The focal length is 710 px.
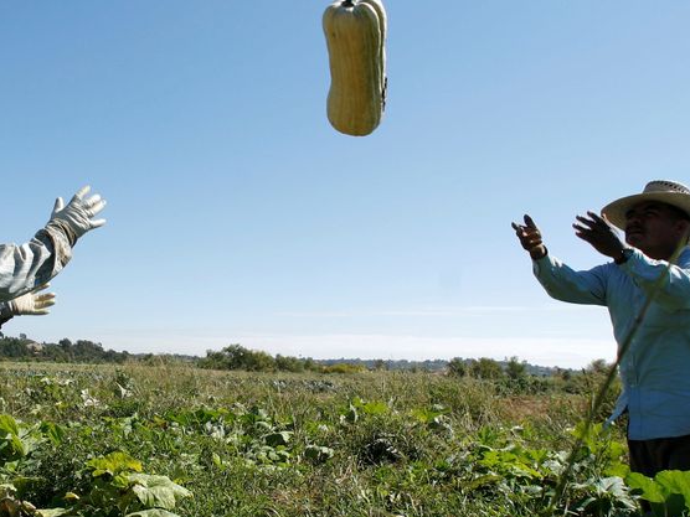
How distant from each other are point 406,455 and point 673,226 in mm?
2421

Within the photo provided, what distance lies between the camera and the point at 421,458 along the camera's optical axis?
492 centimetres

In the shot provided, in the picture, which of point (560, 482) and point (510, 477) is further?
point (510, 477)

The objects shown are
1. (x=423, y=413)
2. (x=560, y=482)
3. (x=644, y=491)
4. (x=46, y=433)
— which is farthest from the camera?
(x=423, y=413)

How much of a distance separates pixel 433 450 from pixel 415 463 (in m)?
0.66

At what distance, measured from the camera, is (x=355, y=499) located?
3382mm

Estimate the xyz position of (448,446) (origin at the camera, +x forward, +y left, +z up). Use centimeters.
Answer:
(507, -71, -134)

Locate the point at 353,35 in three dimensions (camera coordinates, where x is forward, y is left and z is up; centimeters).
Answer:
(199, -1, 60)

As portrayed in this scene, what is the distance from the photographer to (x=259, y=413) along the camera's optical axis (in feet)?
21.2

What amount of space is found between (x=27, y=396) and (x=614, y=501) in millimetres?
6687

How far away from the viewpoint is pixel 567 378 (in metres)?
16.2

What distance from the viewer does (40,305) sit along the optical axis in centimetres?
307

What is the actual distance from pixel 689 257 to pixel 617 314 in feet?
1.54

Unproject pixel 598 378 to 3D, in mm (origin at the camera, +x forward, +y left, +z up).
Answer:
(7807, -2604, -1284)

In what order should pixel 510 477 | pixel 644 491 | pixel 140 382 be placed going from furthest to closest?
1. pixel 140 382
2. pixel 510 477
3. pixel 644 491

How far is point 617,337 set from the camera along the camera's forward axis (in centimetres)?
377

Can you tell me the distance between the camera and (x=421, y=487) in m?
3.56

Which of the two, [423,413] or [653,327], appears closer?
[653,327]

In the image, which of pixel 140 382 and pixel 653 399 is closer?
pixel 653 399

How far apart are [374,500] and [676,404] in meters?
1.39

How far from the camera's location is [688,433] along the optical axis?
3079 millimetres

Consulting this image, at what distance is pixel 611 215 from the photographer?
14.0 ft

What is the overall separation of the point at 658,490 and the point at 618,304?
162 cm
